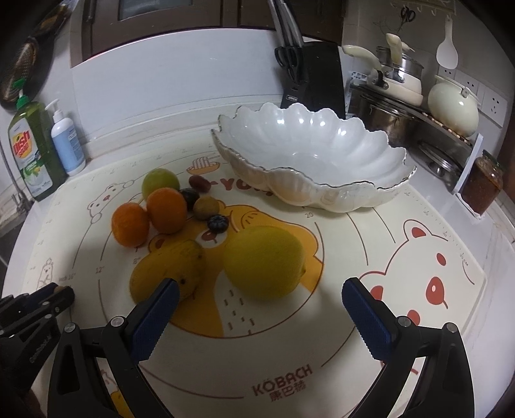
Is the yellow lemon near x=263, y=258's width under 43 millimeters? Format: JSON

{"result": false}

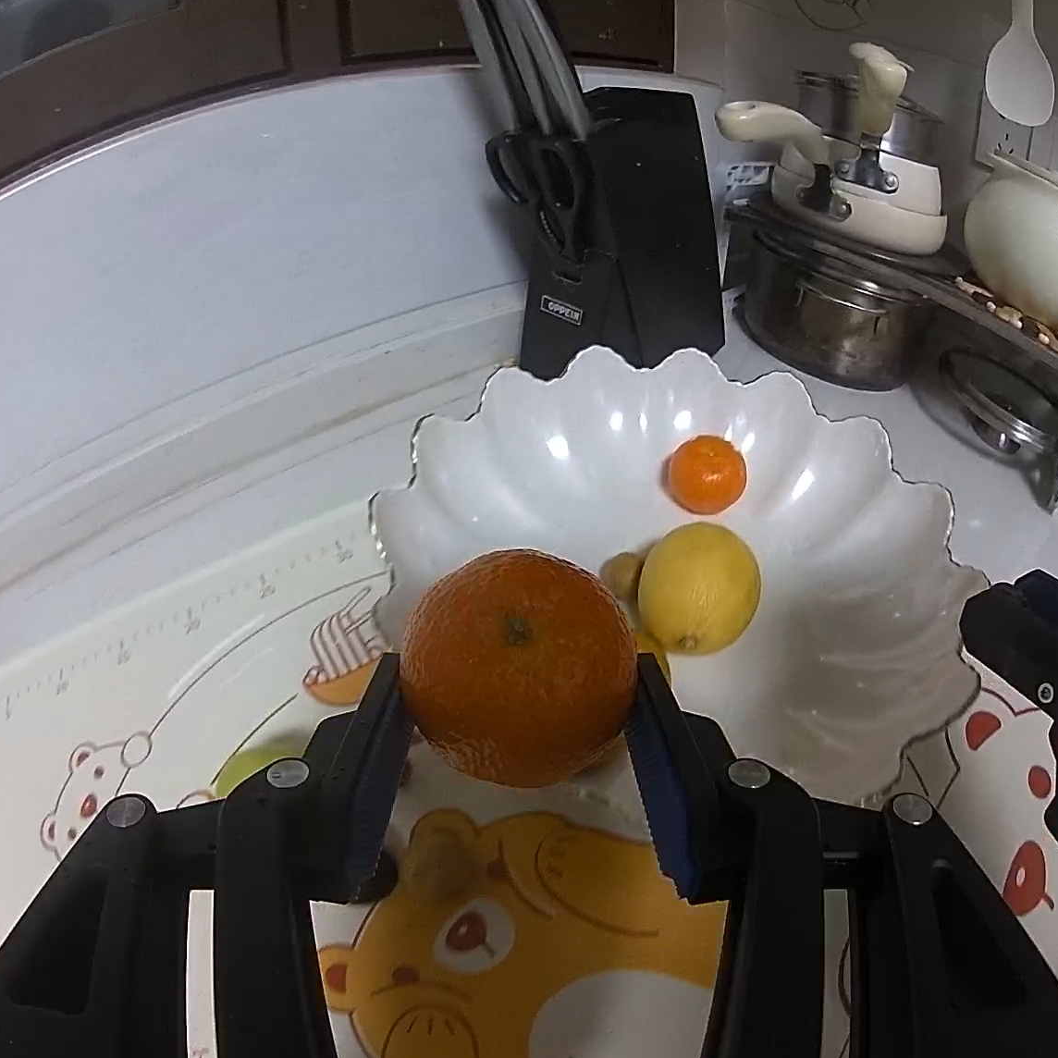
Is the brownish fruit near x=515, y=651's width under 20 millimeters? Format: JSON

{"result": false}

